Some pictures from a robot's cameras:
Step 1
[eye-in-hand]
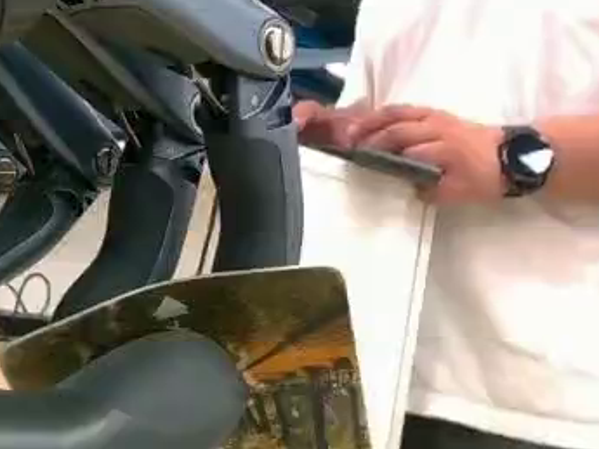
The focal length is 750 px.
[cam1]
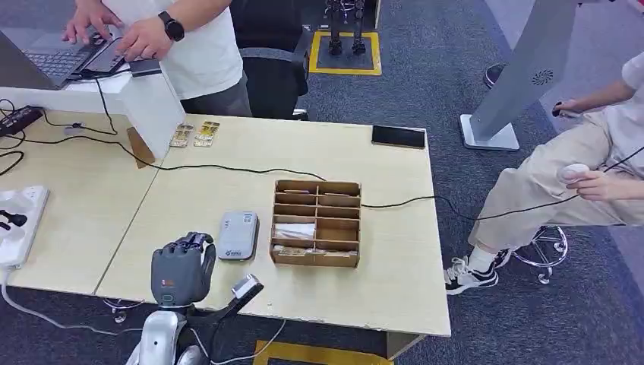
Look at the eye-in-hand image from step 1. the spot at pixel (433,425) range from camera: 70 cm.
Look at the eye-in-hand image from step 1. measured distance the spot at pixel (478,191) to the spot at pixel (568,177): 7 cm.
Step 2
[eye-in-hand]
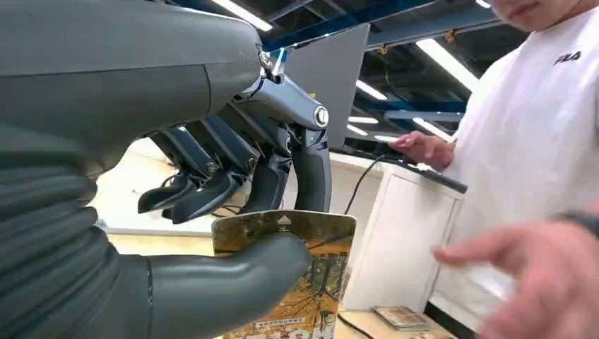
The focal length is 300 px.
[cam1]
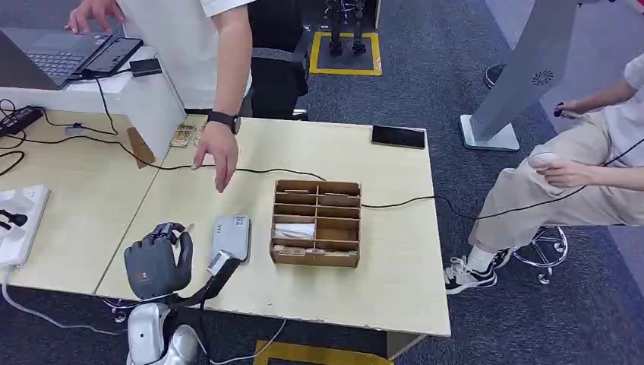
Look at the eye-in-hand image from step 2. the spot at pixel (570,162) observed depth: 47 cm.
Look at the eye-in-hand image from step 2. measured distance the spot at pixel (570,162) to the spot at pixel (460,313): 31 cm.
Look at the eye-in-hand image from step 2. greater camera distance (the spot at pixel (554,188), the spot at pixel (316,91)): The spot at pixel (316,91).
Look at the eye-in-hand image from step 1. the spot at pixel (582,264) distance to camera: 65 cm.
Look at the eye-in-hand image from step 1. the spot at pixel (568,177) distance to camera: 61 cm.
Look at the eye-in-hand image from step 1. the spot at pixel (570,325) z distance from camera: 65 cm.
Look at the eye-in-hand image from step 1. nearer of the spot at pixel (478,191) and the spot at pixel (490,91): The spot at pixel (478,191).
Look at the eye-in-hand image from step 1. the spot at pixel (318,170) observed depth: 57 cm.
